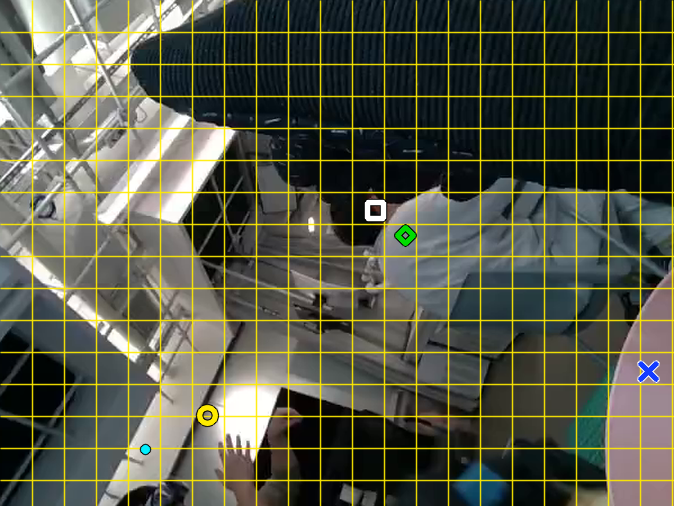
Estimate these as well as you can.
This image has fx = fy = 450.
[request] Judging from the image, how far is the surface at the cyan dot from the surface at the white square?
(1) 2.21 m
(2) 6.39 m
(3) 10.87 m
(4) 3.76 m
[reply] 4
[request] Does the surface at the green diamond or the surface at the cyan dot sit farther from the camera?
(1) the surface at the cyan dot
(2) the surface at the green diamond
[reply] 1
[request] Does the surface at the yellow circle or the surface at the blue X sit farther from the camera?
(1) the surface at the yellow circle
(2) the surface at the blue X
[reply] 1
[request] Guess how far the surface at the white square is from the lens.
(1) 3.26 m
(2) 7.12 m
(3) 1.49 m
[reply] 3
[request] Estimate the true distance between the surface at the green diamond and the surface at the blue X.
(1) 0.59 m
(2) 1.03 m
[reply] 2
